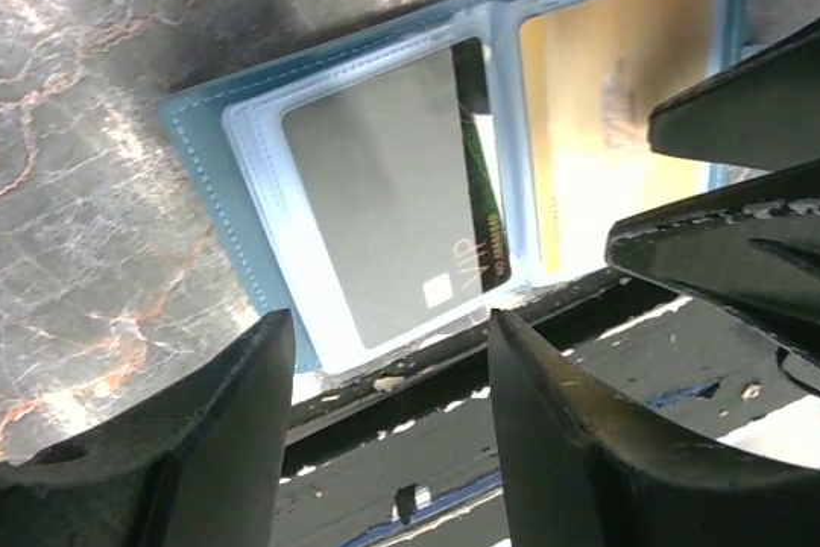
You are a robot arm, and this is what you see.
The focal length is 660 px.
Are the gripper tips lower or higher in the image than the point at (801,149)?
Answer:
In the image, the gripper tips appear lower than the point at (801,149).
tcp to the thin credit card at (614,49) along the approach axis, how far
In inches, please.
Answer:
It's 2.7 in.
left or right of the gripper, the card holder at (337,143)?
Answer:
I'd say left.
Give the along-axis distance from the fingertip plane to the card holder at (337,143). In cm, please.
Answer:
I'd say 4.5 cm.
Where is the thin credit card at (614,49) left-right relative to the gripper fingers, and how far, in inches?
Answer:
Approximately 2.3 in to the right.
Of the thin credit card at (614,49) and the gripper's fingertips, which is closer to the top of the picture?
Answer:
The thin credit card at (614,49) is closer to the top edge than the gripper's fingertips.
